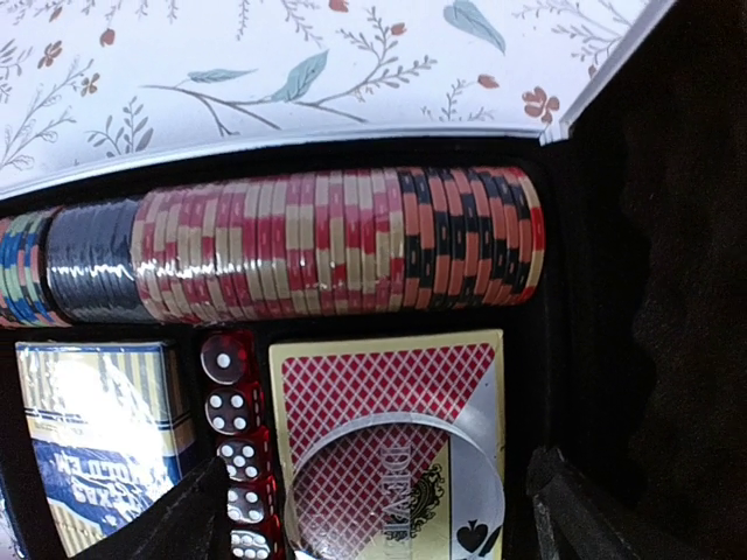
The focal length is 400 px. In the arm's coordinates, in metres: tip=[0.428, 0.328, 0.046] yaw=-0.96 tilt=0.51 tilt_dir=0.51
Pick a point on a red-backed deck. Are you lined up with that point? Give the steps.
Red-backed deck: at (391, 391)
Where the gripper would land: (379, 470)
Offset right in the picture ≈ 0.004 m
Offset up in the picture ≈ 0.023 m
Picture right, in the arm's axes = (cos(yaw), sin(yaw)) = (cos(-0.96), sin(-0.96)) = (0.574, -0.819)
Picture up, in the arm's axes = (-sin(yaw), cos(yaw)) = (0.819, 0.574)
Move = offset right × picture right + offset up × picture up = 0.004 × (0.574, -0.819) + 0.023 × (0.819, 0.574) = (0.021, 0.010) m
Target = tip + move = (0.428, 0.328) + (0.021, 0.010) = (0.449, 0.338) m
Length of the move = √(0.021² + 0.010²) = 0.023 m
Lined up (within 0.02 m)? 0.023 ≥ 0.02, so no
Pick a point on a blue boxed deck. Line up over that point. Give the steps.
Blue boxed deck: at (99, 443)
Where the gripper would land: (379, 470)
Offset right in the picture ≈ -0.087 m
Offset up in the picture ≈ 0.003 m
Picture right, in the arm's axes = (cos(yaw), sin(yaw)) = (cos(-0.96), sin(-0.96)) = (0.574, -0.819)
Picture up, in the arm's axes = (-sin(yaw), cos(yaw)) = (0.819, 0.574)
Move = offset right × picture right + offset up × picture up = -0.087 × (0.574, -0.819) + 0.003 × (0.819, 0.574) = (-0.047, 0.073) m
Target = tip + move = (0.428, 0.328) + (-0.047, 0.073) = (0.381, 0.401) m
Length of the move = √((-0.047)² + 0.073²) = 0.087 m
Lined up before the move (within 0.02 m)? 0.087 ≥ 0.02, so no
